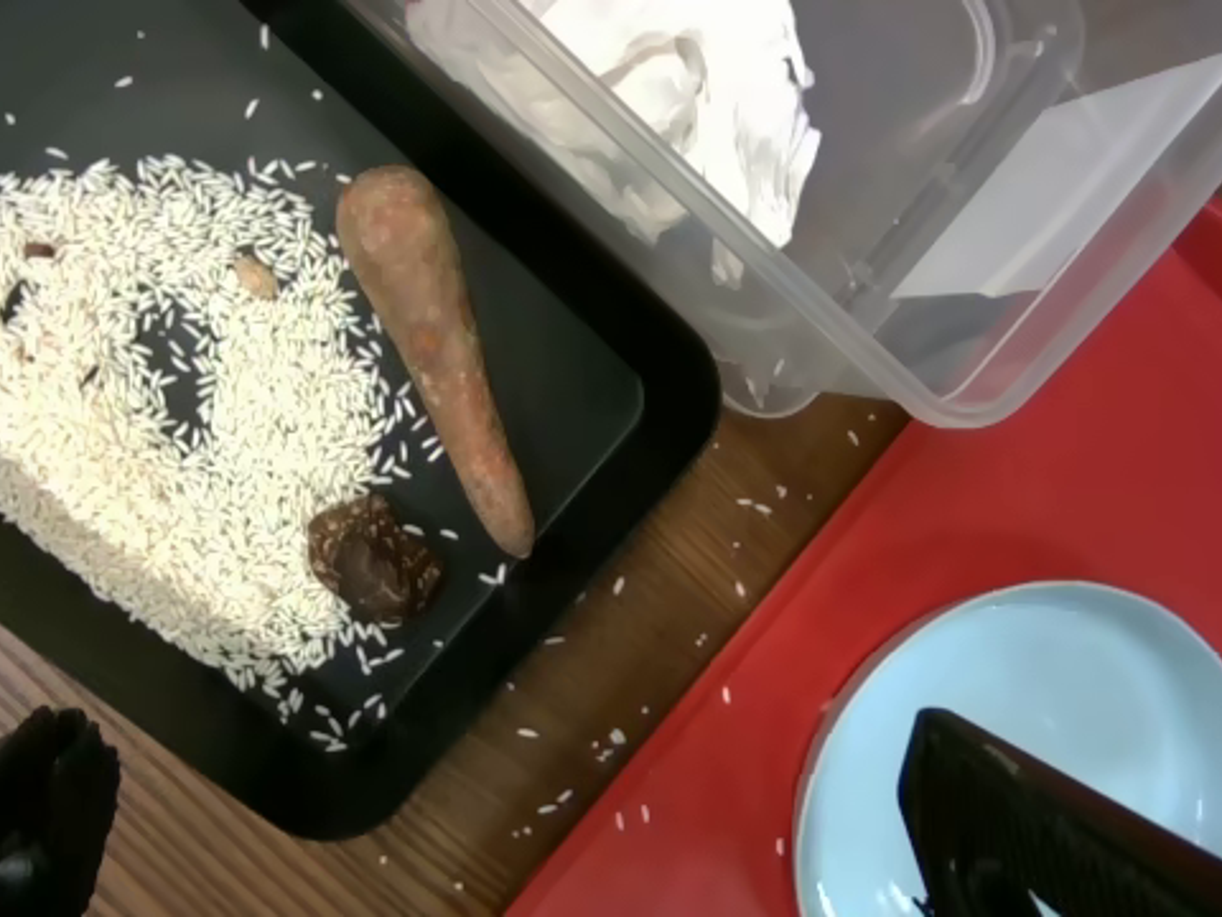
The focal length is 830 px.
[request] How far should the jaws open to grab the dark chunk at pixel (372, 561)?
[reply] 2.8 cm
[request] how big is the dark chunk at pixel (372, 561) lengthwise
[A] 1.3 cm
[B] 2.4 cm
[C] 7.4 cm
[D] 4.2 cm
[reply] [D]
